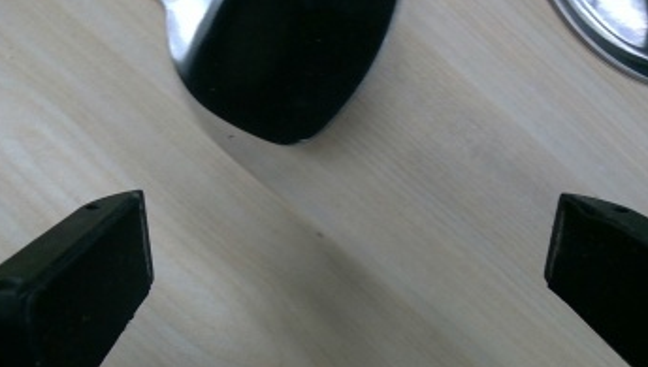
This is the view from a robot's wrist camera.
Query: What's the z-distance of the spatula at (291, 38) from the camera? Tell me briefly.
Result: I'd estimate 15.5 centimetres.
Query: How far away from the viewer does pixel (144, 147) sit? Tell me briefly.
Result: I'd say 14.9 centimetres.
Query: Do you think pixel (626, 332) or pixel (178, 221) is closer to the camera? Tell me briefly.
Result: Pixel (626, 332).
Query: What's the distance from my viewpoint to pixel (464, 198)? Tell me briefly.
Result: It's roughly 16.1 centimetres from the lens.
